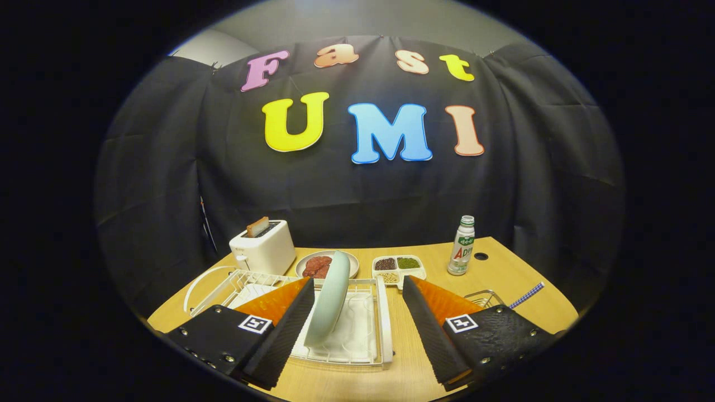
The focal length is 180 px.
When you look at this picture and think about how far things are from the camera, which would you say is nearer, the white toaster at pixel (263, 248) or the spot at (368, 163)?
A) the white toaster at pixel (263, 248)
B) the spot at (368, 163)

A

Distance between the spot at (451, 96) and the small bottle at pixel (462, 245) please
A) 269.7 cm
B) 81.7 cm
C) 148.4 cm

B

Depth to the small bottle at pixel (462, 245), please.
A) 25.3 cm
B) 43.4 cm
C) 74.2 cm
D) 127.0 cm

B

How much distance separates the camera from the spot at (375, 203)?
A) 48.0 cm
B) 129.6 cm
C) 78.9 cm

C

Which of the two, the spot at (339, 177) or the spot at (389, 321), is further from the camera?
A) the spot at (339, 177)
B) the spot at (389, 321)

A

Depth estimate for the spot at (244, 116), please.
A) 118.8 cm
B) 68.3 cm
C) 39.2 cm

B

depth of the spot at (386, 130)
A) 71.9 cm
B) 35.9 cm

A

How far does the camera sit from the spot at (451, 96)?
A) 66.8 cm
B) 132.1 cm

A

